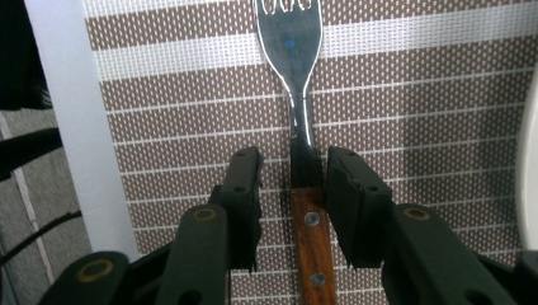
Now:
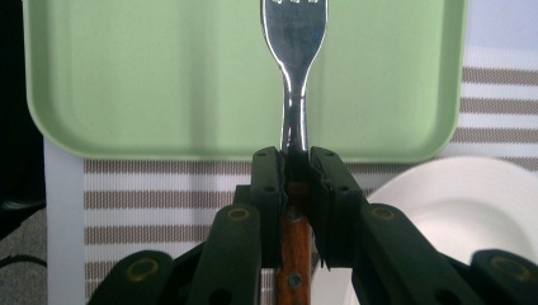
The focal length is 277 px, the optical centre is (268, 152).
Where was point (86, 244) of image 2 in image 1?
[95, 52]
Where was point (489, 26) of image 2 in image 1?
out of view
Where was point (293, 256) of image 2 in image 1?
on the gripper
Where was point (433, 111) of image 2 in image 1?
out of view
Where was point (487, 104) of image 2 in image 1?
out of view
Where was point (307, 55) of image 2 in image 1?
moved
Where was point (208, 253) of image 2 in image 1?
on the gripper
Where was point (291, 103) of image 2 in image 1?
moved
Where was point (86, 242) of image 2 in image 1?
[94, 47]
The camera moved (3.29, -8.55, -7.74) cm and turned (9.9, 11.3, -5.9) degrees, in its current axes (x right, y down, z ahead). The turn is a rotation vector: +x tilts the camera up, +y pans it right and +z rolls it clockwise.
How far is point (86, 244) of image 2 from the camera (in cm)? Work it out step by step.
In image 1: (95, 52)
Lens distortion: small
Without the rotation = (95, 52) rotated by (-9.9, -11.3, 5.9) degrees = (31, 71)
Disparity in y = 71 - 244 = -173 px
Pixels from centre = 71 - 152 = -81 px
Depth = (focal length * move down - pixels from centre * move ahead) / disparity = (277 * (-8.55) - (-81) * (-7.74)) / (-173) = (-2368.35 - 626.94) / (-173) = -2995.29 / (-173) = 17.3 cm
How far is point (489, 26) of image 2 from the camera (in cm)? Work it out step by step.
In image 1: out of view, so can't triangulate
Depth by eye ≈ 20.9 cm
